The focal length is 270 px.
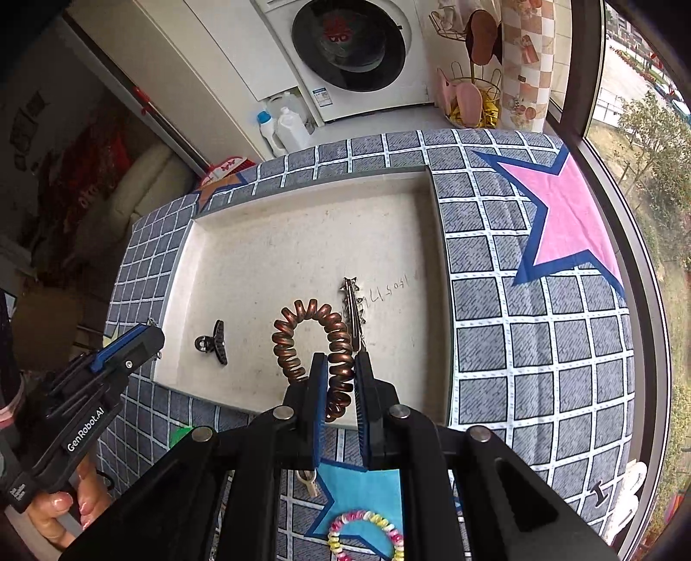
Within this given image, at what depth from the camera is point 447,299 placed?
170mm

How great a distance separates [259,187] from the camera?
0.315 m

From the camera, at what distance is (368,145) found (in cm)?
27.7

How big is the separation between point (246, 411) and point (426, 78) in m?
1.369

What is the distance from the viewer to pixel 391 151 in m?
0.267

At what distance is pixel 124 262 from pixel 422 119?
1.297 meters

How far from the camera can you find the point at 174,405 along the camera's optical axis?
249 mm

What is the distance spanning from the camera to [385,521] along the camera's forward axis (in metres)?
0.144

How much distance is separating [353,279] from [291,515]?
0.716 ft

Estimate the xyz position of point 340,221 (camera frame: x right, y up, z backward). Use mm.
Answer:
(2, 71, -252)

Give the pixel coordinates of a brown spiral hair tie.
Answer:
(302, 321)

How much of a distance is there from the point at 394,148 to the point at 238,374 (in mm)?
293

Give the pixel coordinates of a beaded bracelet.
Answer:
(367, 533)

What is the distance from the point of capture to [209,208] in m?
0.344

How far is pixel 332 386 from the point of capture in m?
0.114

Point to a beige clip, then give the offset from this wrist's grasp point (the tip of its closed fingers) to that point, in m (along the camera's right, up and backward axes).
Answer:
(309, 481), offset (-0.024, -0.112, -0.043)

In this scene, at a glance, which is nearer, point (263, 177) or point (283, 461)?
point (283, 461)

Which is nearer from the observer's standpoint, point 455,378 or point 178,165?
point 455,378

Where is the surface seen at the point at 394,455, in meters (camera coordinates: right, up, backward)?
(0.015, -0.044, -0.062)

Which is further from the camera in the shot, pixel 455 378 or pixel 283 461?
pixel 455 378
